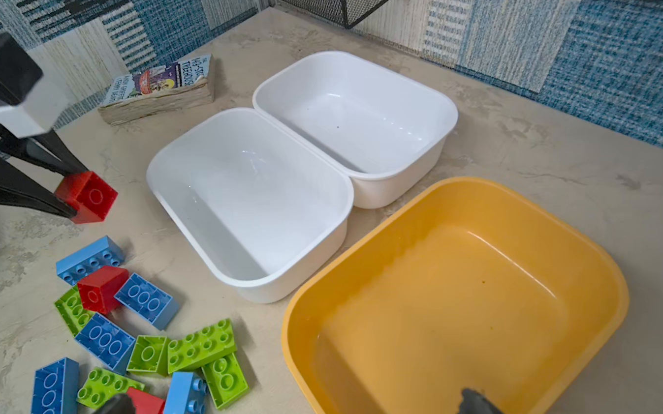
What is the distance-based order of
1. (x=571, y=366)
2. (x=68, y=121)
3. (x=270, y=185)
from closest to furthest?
1. (x=571, y=366)
2. (x=270, y=185)
3. (x=68, y=121)

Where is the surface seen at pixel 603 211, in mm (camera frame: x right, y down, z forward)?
(278, 6, 378)

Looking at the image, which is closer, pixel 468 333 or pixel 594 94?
pixel 468 333

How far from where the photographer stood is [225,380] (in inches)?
11.32

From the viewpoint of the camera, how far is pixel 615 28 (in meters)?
0.425

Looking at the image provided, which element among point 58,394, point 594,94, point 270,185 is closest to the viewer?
point 58,394

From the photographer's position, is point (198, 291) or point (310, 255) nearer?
point (310, 255)

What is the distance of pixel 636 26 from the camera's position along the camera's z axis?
0.413 metres

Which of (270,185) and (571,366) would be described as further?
(270,185)

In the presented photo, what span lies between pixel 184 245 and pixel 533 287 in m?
0.375

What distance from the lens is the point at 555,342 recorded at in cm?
29.6

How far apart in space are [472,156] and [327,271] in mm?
261

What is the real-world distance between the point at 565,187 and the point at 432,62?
11.92 inches

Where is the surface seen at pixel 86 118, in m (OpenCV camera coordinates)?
(-0.459, -0.155, 0.585)

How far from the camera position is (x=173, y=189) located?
0.418m

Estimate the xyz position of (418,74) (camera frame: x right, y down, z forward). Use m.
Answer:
(0.132, -0.193, 0.553)

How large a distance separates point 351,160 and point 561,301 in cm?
26.0

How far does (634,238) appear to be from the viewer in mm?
357

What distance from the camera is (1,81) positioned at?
0.555 ft

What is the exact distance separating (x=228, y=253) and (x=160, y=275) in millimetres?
86

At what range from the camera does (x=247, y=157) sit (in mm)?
469

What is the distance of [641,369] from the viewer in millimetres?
286
